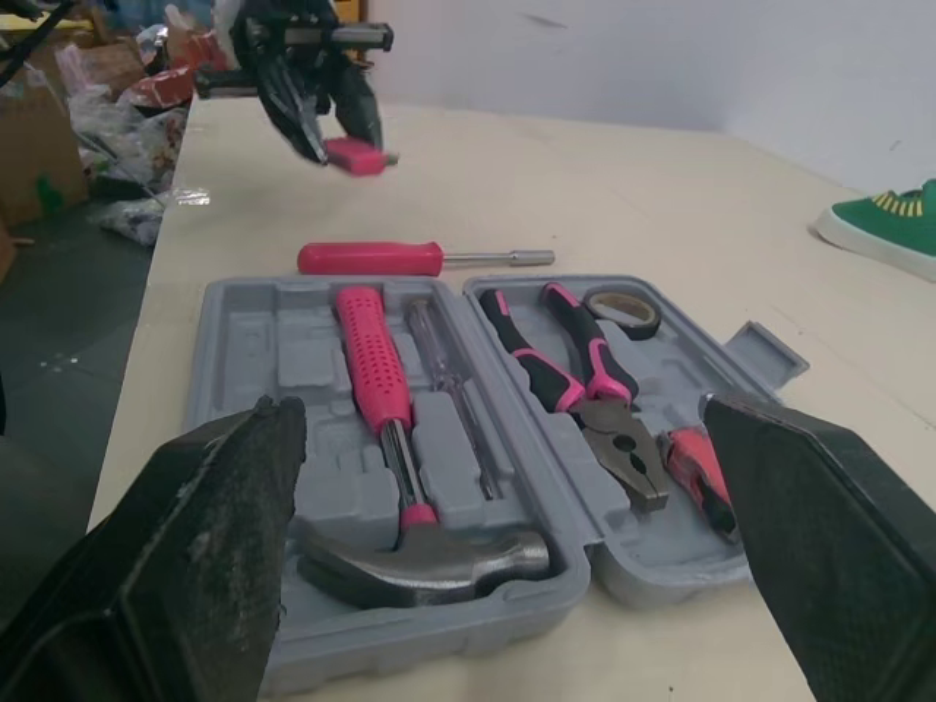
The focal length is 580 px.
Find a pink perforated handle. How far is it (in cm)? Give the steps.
Location: (378, 379)
Endpoints: (348, 365), (396, 353)
Apparent span = sqrt((396 - 348)^2 + (365 - 353)^2) = 49 px
Real span ≈ 2.1 cm
Distance from the camera = focal length * real span / apparent span = 580 * 2.1 / 49 = 24.9 cm
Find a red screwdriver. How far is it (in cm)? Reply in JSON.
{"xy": [356, 256], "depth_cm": 33.2}
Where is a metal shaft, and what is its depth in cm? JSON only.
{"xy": [521, 256], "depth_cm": 38.8}
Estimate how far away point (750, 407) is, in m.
0.09
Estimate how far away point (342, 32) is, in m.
0.30
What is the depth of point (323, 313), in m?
0.29
